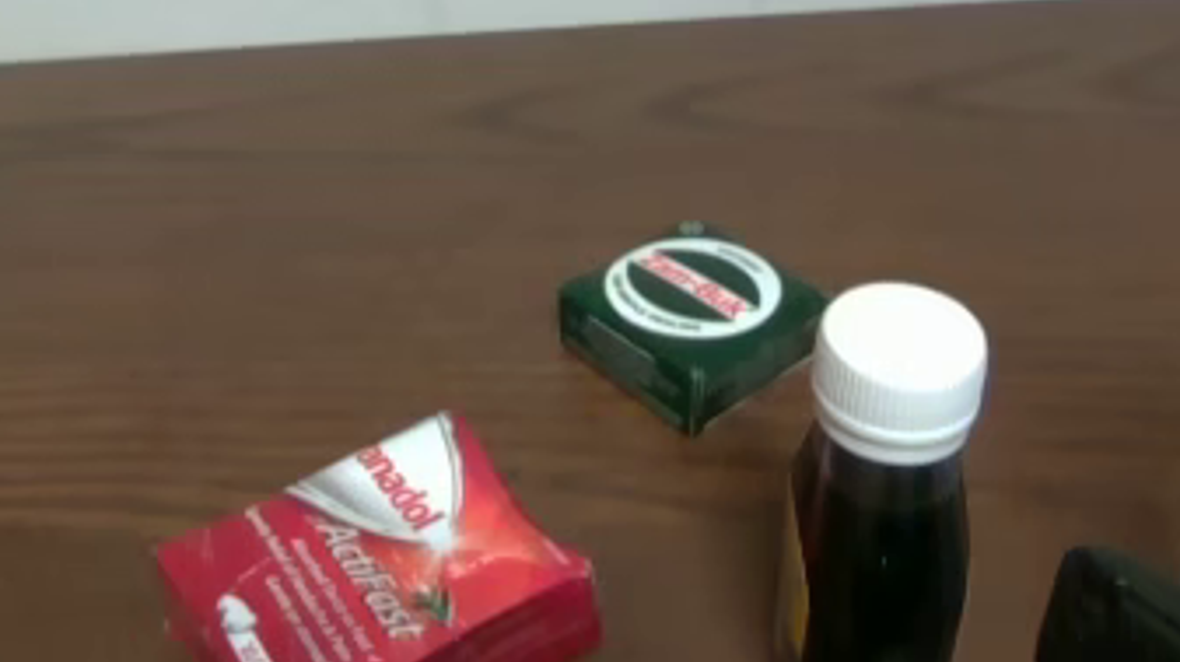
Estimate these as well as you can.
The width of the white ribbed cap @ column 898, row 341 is 1.1 in.
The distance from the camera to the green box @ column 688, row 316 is 14.1 in.
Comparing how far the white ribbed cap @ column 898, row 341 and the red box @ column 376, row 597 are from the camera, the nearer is the white ribbed cap.
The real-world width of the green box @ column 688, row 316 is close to 2.5 in.
